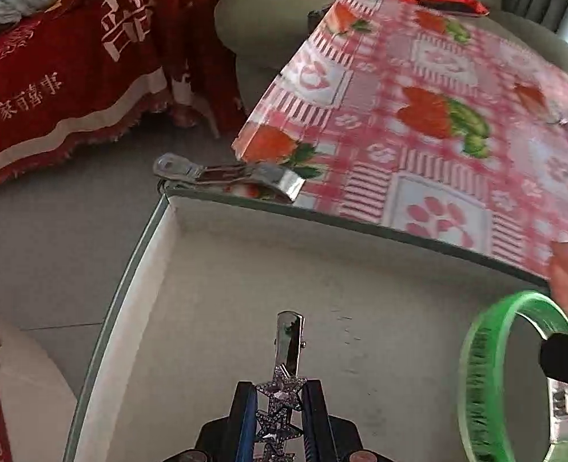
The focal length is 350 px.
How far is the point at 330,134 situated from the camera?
251 mm

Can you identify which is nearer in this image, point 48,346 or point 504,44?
point 504,44

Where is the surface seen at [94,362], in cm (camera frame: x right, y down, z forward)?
(-7.9, 5.1, 12.3)

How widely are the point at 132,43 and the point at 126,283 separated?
0.75 meters

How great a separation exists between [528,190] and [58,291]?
933mm

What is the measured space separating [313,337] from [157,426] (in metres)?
0.09

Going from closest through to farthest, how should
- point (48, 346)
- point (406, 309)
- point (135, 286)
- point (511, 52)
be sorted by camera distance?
point (135, 286), point (406, 309), point (511, 52), point (48, 346)

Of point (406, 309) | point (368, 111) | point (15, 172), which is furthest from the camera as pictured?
point (15, 172)

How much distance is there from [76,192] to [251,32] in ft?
2.24

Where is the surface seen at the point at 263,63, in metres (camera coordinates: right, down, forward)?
(-0.034, -0.302, 0.580)

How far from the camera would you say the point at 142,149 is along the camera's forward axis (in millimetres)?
972

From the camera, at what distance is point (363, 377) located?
0.493 ft

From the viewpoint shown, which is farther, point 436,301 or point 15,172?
point 15,172

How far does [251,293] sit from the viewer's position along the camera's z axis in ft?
0.57

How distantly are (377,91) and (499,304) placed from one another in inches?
9.06

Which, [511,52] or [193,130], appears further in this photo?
[193,130]

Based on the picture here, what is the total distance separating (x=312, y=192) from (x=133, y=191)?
0.80 metres

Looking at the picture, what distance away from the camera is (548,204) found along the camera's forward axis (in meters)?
0.23

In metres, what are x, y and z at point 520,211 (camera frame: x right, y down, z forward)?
(0.173, -0.023, 0.219)

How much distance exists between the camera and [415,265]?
168mm

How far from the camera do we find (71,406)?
1.622ft

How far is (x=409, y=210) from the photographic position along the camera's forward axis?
213 mm

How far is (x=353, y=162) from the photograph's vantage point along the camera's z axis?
0.771 feet
